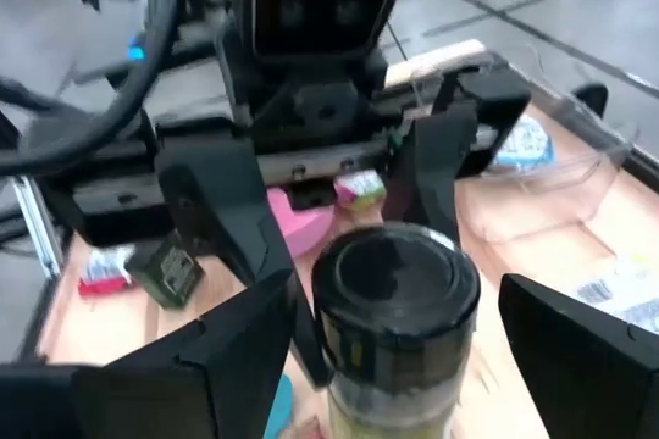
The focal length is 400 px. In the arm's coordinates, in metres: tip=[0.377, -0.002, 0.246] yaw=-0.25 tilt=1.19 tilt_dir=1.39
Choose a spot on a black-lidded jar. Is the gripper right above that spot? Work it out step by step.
Black-lidded jar: at (393, 276)
Where the gripper would land: (401, 289)
Offset right in the picture: about -0.002 m
Offset up in the picture: about -0.001 m
Picture right, in the arm's axes = (cos(yaw), sin(yaw)) = (cos(-0.25), sin(-0.25)) = (0.969, -0.247)
Picture up, in the arm's axes = (-sin(yaw), cos(yaw)) = (0.247, 0.969)
Move = offset right * picture right + offset up * picture up = -0.002 * (0.969, -0.247) + (-0.001) * (0.247, 0.969) = (-0.002, 0.000) m
Target = tip + move = (0.377, -0.002) + (-0.002, 0.000) = (0.375, -0.002) m
Length of the move = sqrt((-0.002)^2 + 0.000^2) = 0.002 m
Lined up (within 0.02 m)? 0.002 < 0.02, so yes
